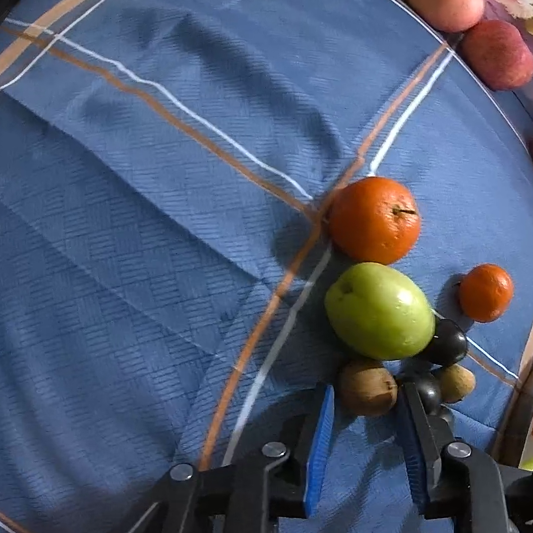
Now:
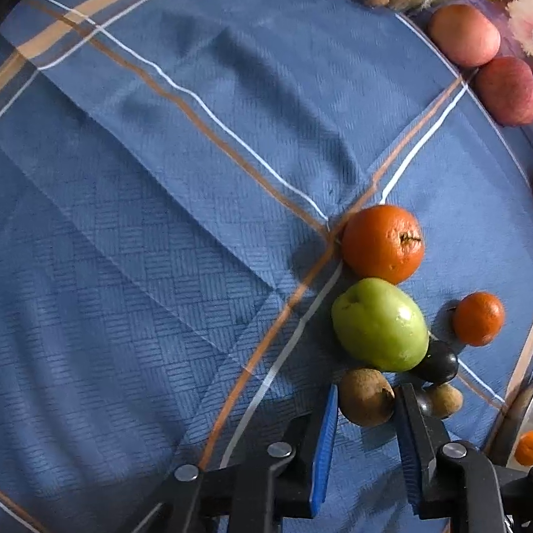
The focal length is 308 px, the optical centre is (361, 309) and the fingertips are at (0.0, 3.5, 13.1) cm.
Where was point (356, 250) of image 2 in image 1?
[345, 229]
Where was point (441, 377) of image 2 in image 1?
[450, 358]
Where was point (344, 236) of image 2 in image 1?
[332, 215]
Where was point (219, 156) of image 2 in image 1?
[189, 144]
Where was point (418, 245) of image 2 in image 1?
[413, 218]
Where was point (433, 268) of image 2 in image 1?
[433, 242]
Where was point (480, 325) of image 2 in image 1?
[487, 299]
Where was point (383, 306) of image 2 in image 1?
[381, 295]
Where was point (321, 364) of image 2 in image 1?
[316, 354]
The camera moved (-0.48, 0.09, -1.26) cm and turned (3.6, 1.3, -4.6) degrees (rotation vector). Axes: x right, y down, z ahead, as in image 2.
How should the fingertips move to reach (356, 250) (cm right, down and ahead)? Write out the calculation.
Match in image 1: (345, 229)
Lens distortion: small
Corrected for the turn = (345, 229) rotated by (-3.6, -1.3, 4.6) degrees = (344, 248)
Shift in x = 344 − 356 = -12 px
Pixels from centre = 344 − 361 = -17 px
Depth = (focal length × move right − pixels from centre × move ahead) ÷ shift = (308 × (-0.48) − (-17) × (-1.26)) ÷ (-12) = (-147.84 − 21.42) ÷ (-12) = -169.26 ÷ (-12) = 14.1 cm
Right of the camera = (x − centre x) × depth ÷ focal length = (356 − 361) × 14.1 ÷ 308 = -0.2 cm
Down from the camera = (y − centre y) × depth ÷ focal length = (250 − 309) × 14.1 ÷ 308 = -2.7 cm
From the fingertips = (right, down, depth) − fingertips = (-0.2, -2.7, 14.1) − (0.0, 3.5, 13.1) = (-0.2, -6.2, 1.0) cm
Between the fingers? no
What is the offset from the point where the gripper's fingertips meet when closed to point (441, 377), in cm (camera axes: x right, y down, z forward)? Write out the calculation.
Match in image 1: (450, 358)
Lens distortion: small
Corrected for the turn = (450, 358) rotated by (-3.6, -1.3, 4.6) degrees = (439, 384)
Shift in y = 384 − 377 = 7 px, too small to triangulate
Depth ≈ 16.8 cm
Right of the camera ≈ 4.5 cm
Down from the camera ≈ 3.8 cm
From the fingertips = (right, down, depth) − fingertips = (4.5, 3.8, 16.8) − (0.0, 3.5, 13.1) = (4.5, 0.3, 3.7) cm
Between the fingers? no
